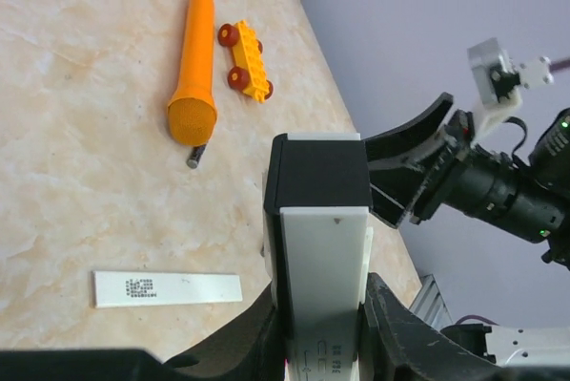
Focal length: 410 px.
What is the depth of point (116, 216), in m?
0.346
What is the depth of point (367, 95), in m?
0.860
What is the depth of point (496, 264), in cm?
84.7
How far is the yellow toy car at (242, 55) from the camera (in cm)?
54.1
